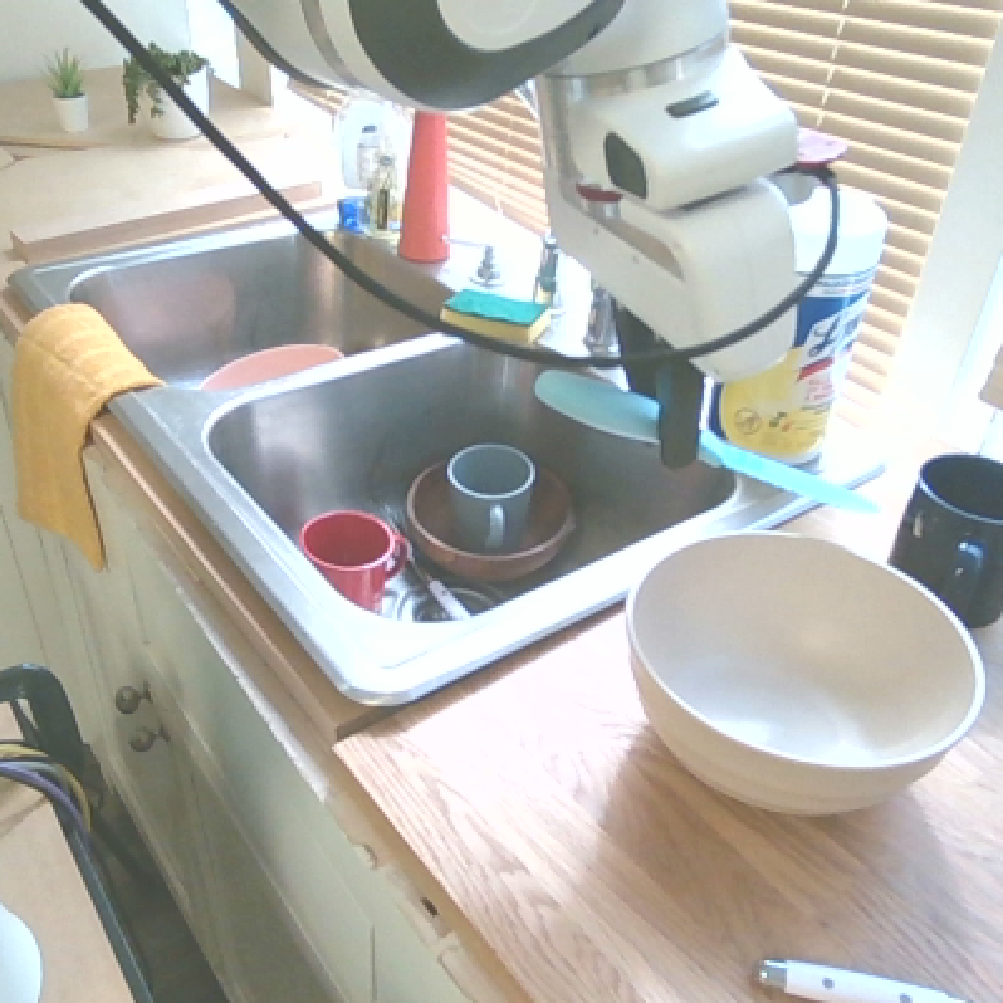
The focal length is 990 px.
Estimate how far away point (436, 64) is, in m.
0.350
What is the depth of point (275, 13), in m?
0.412
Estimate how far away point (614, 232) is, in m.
0.480
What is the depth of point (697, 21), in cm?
39.3
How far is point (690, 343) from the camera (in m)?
0.436
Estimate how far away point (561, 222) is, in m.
0.552
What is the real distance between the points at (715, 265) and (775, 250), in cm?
2.6
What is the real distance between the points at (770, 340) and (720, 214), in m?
0.057
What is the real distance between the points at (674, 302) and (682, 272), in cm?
1.7
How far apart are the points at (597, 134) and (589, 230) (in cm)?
10.4
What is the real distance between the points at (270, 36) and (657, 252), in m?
0.196
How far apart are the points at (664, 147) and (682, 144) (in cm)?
0.7
